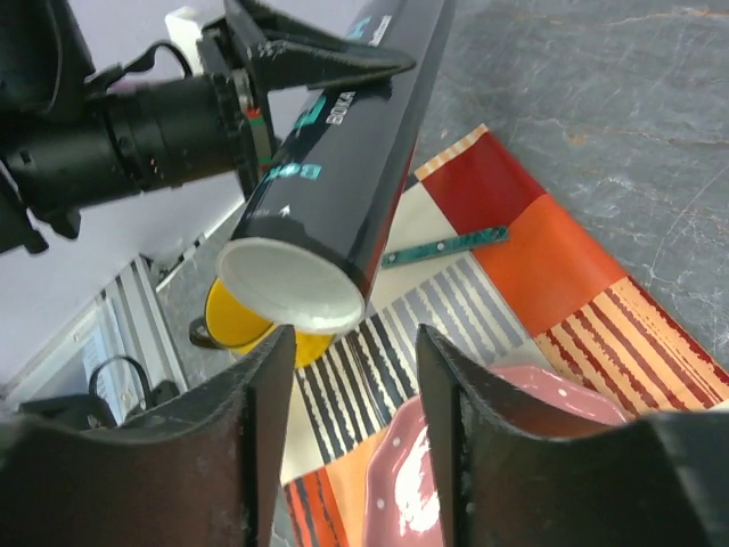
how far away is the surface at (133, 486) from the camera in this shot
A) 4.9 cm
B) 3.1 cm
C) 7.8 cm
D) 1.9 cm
A)

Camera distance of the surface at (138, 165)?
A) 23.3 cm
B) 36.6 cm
A)

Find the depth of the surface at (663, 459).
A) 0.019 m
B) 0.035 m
B)

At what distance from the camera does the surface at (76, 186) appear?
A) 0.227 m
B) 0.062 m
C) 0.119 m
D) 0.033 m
A)

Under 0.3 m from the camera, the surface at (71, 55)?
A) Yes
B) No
A)

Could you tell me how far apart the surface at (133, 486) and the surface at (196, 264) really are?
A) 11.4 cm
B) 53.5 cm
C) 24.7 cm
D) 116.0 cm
B)

